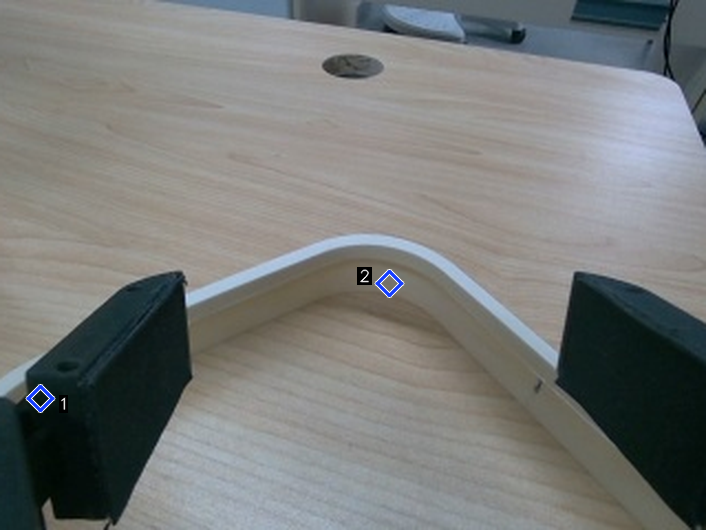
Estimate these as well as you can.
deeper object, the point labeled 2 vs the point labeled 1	point labeled 2
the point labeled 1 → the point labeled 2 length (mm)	153
